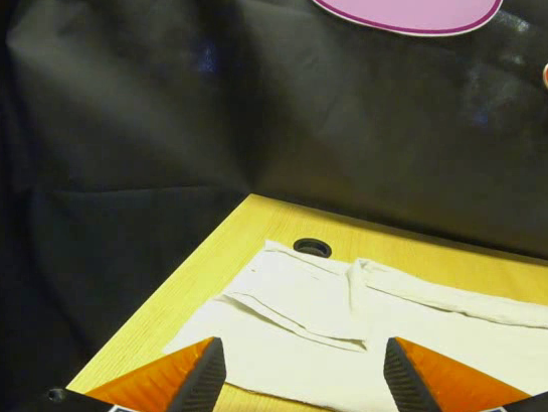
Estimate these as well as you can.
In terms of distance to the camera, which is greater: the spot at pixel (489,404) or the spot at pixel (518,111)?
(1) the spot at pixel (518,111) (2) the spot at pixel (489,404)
1
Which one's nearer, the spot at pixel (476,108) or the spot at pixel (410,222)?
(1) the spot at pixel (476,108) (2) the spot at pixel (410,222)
1
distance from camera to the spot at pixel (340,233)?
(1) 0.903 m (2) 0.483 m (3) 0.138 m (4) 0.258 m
2
